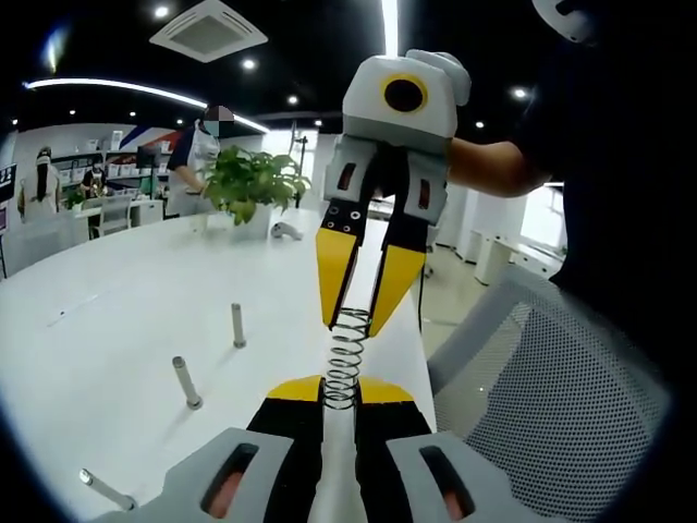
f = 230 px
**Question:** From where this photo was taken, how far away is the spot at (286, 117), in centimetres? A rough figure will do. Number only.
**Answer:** 410

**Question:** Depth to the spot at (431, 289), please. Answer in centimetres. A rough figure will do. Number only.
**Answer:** 283

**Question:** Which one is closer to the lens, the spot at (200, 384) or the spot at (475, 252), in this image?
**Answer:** spot at (200, 384)

